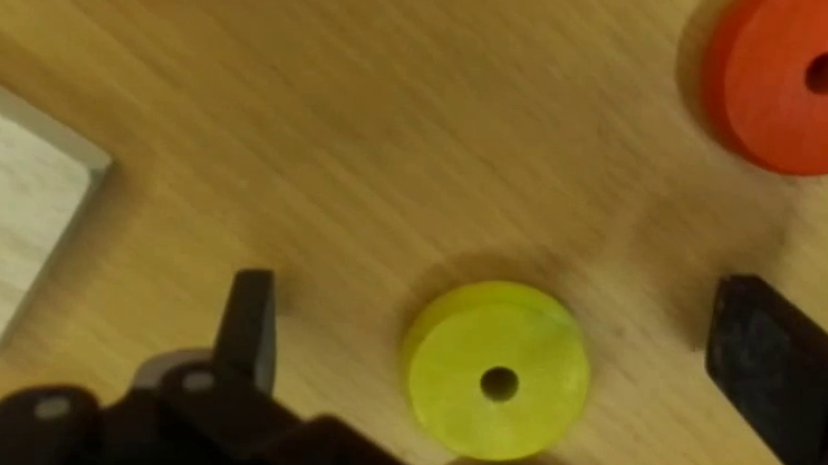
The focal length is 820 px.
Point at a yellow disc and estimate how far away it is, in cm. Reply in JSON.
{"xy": [494, 348], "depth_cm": 15.8}
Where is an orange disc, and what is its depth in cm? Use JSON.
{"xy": [821, 52], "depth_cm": 13.8}
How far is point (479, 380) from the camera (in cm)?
16.0
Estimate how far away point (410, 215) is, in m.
0.160
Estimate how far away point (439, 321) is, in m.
0.158
